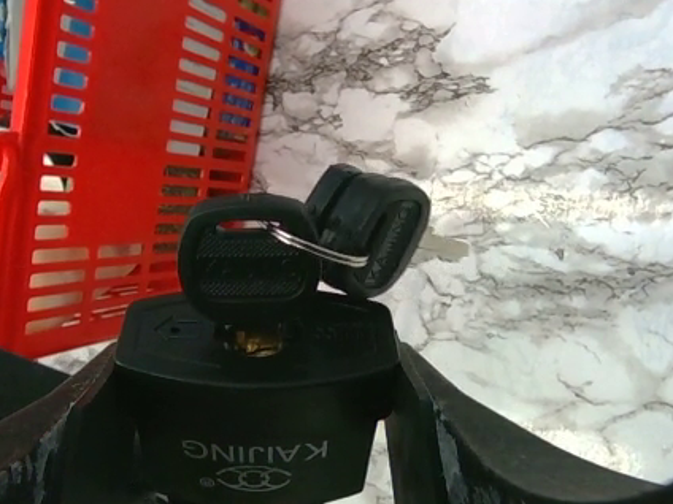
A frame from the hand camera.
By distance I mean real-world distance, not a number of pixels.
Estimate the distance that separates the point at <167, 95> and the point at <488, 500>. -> 42.0 centimetres
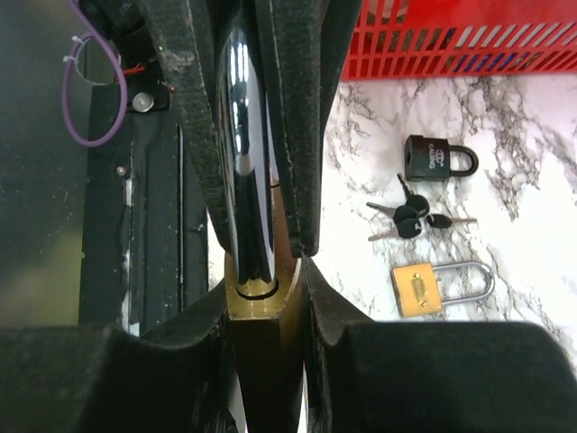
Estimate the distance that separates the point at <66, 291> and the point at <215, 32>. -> 48.0 centimetres
